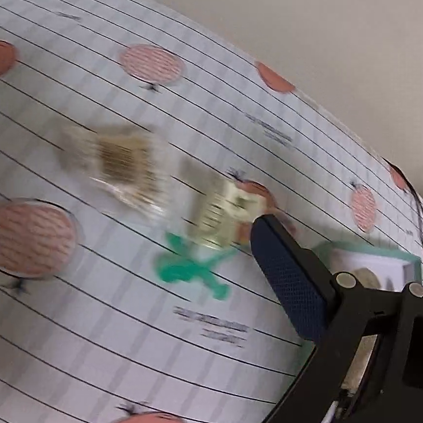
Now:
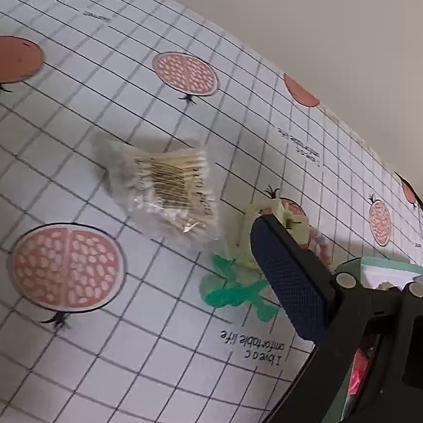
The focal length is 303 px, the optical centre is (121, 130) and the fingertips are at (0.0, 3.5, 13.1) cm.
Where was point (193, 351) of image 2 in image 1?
[147, 325]
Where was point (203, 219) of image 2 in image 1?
[150, 195]
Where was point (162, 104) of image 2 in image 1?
[124, 93]
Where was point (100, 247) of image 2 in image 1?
[57, 221]
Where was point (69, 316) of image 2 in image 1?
[26, 282]
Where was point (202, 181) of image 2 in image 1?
[152, 161]
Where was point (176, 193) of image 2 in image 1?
[123, 170]
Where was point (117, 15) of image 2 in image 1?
[88, 14]
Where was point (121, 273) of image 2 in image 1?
[75, 245]
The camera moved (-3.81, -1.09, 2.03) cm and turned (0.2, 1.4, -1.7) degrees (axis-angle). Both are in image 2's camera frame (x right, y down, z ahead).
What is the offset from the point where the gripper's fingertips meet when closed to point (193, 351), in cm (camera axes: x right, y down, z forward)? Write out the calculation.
Match in image 1: (147, 325)
Lens distortion: too large to triangulate
Depth by eye ≈ 15.4 cm
Right of the camera ≈ 4.6 cm
Down from the camera ≈ 14.4 cm
From the fingertips = (right, down, depth) − fingertips = (4.6, 14.4, 15.4) − (0.0, 3.5, 13.1) = (4.6, 10.9, 2.3) cm
Would closing now pinch that exact spot? no
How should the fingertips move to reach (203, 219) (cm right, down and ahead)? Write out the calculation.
Match in image 1: (150, 195)
Lens distortion: too large to triangulate
Depth by eye ≈ 17.7 cm
Right of the camera ≈ 5.1 cm
Down from the camera ≈ 5.5 cm
From the fingertips = (right, down, depth) − fingertips = (5.1, 5.5, 17.7) − (0.0, 3.5, 13.1) = (5.1, 2.0, 4.6) cm
Would closing now pinch that exact spot? no
